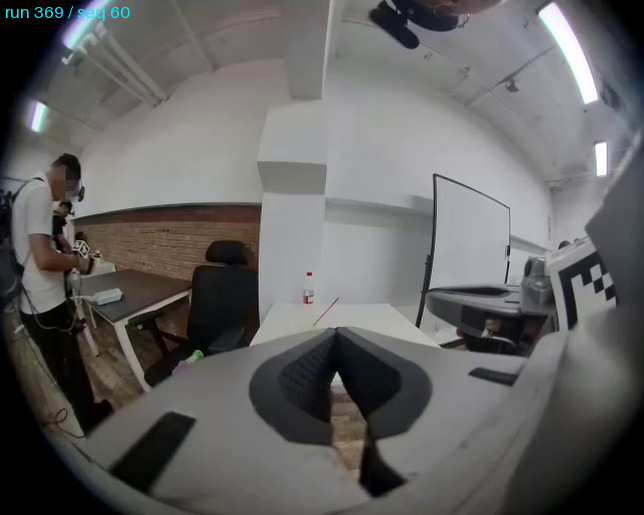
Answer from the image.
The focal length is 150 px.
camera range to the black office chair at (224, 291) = 90.4 cm
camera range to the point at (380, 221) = 114.8 cm
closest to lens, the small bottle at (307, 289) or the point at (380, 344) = the point at (380, 344)
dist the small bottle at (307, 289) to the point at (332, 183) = 69.0 cm
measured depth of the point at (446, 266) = 91.1 cm
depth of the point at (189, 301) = 93.9 cm
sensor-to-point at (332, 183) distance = 93.7 cm
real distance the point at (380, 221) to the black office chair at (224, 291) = 124.7 cm
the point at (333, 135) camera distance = 90.6 cm
